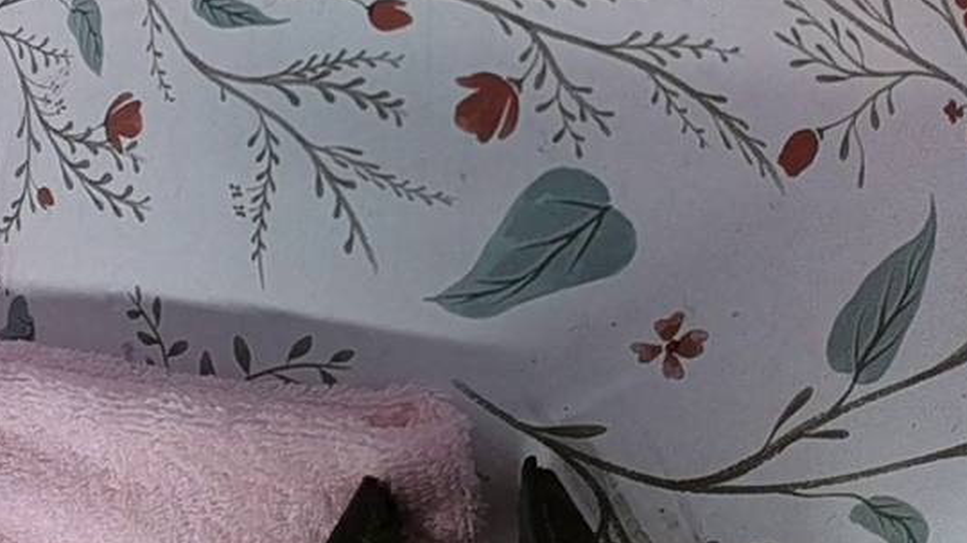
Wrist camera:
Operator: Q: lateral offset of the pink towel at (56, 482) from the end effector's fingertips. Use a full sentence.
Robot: Compared with the fingertips, the pink towel at (56, 482) sits off to the side by 8.4cm to the left.
